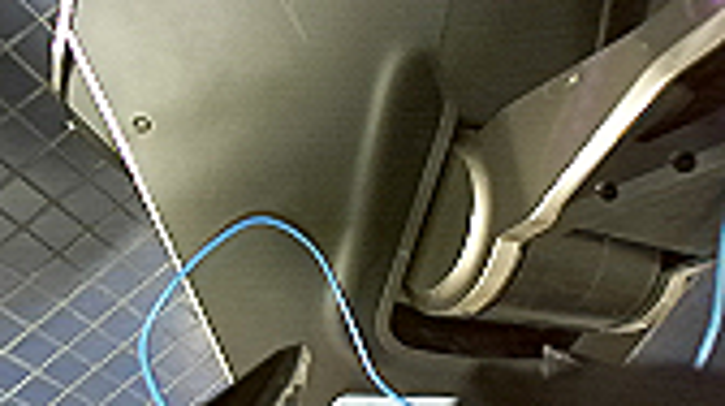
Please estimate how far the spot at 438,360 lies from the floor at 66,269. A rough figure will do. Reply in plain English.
In the real scene, the spot at 438,360 and the floor at 66,269 are separated by 20 in, point to point.

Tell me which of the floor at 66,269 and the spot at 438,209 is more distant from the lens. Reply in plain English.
Given the floor at 66,269 and the spot at 438,209, the farther one from the lens is the floor at 66,269.

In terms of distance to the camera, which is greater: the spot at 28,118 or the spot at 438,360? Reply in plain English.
In terms of distance to the camera, between the spot at 28,118 and the spot at 438,360 the larger belongs to the spot at 28,118.

